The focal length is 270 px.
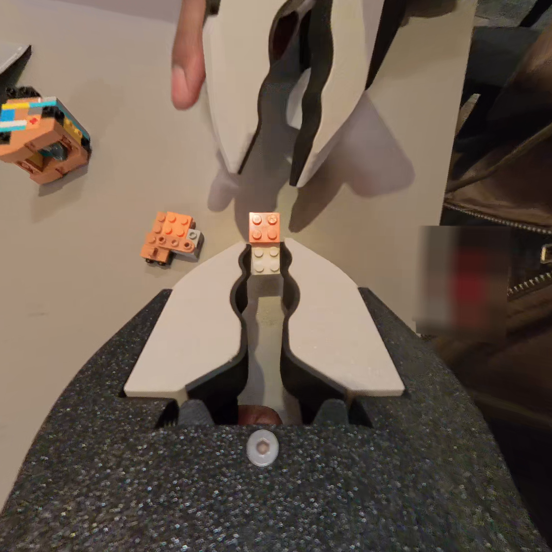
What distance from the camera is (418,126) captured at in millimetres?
200

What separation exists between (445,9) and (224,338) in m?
0.324

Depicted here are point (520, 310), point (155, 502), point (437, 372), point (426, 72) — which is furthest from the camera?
point (426, 72)

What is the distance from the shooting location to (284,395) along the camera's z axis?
0.159m

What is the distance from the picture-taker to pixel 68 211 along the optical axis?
17.6 centimetres

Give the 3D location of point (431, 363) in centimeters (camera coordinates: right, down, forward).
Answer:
(3.9, 2.2, 7.2)

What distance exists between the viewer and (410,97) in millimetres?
205

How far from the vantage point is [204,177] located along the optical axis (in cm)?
18.6

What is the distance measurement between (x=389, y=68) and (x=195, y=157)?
16.8 centimetres

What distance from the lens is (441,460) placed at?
0.179ft

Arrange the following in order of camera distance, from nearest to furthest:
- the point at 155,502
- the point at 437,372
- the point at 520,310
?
1. the point at 155,502
2. the point at 437,372
3. the point at 520,310

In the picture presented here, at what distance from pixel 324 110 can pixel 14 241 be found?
209 mm

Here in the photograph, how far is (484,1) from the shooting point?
1.212 meters

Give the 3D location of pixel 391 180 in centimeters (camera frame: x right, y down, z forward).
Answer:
(8.0, -6.8, 19.0)

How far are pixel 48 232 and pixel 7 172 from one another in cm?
5.9

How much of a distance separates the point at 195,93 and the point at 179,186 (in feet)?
0.253

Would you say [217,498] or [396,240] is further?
[396,240]

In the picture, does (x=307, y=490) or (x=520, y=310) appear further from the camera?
(x=520, y=310)

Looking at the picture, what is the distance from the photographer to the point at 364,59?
0.124 meters

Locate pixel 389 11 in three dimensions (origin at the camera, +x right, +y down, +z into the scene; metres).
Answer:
(0.052, -0.122, 0.121)

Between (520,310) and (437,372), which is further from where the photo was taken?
(520,310)

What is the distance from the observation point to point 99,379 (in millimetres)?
65

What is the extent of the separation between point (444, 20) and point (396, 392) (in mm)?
307
